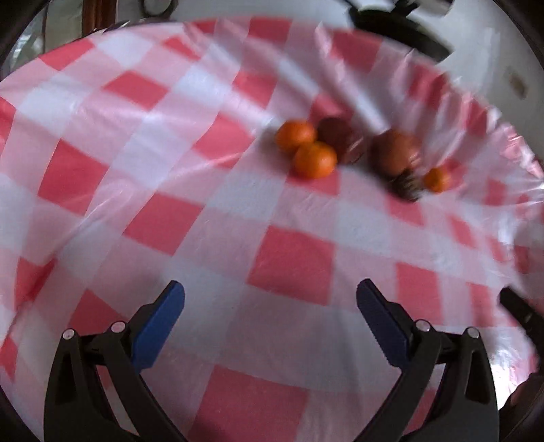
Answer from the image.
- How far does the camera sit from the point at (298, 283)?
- roughly 13.9 cm
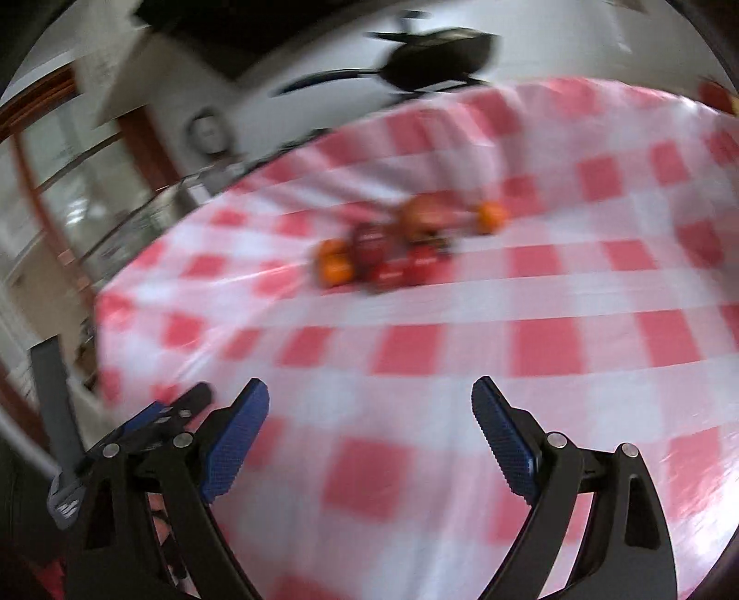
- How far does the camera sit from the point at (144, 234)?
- roughly 119.1 cm
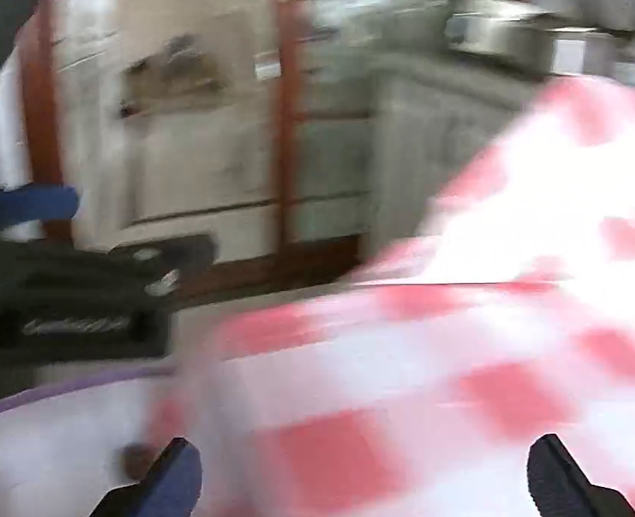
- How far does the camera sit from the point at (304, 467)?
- roughly 20.9 cm
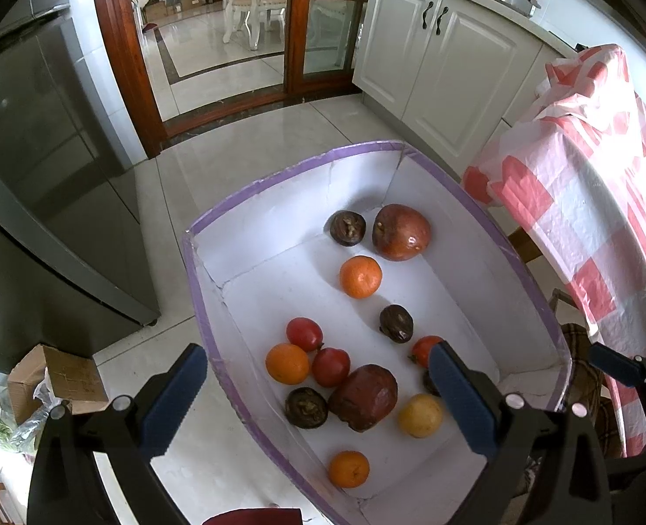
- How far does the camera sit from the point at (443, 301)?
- roughly 32.0 cm
